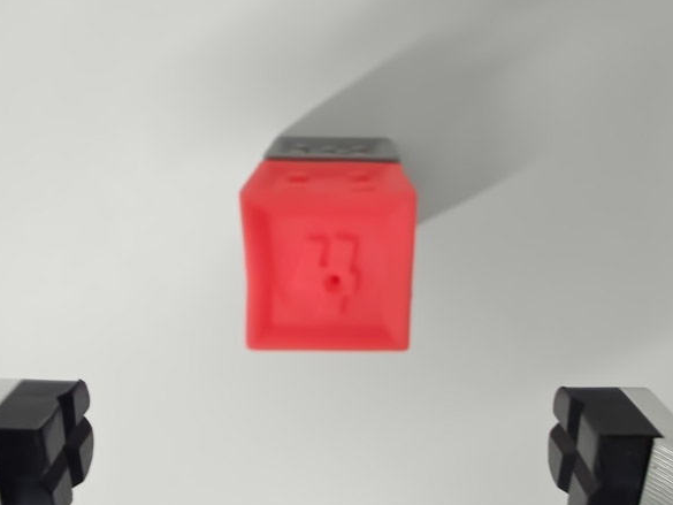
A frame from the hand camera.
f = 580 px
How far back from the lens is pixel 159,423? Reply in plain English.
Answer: Pixel 159,423 has a depth from the camera of 320 mm.
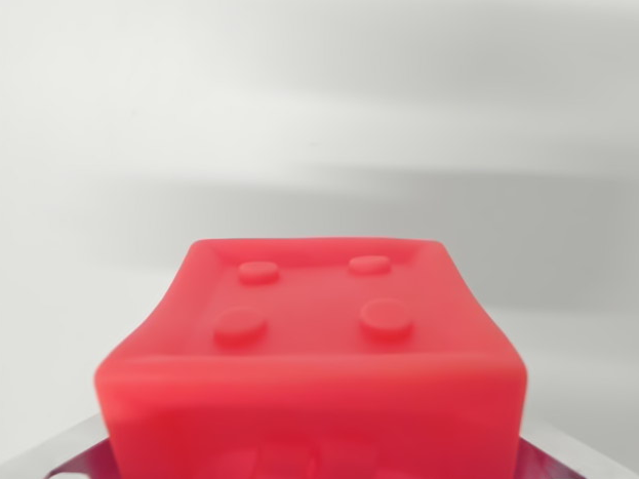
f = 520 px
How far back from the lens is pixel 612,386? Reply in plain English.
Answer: Pixel 612,386 has a depth from the camera of 234 mm.
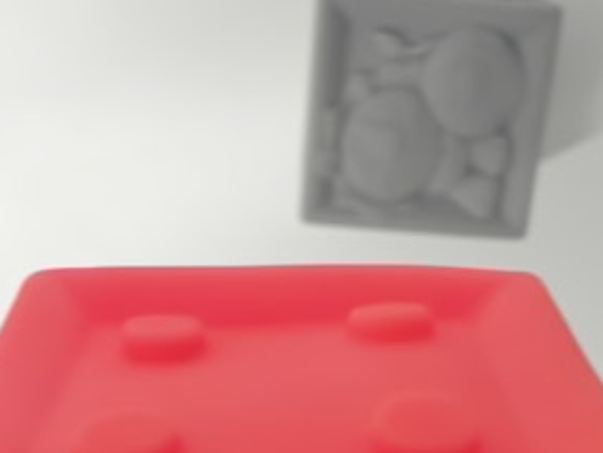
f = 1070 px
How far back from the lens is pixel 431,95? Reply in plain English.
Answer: Pixel 431,95 has a depth from the camera of 244 mm.
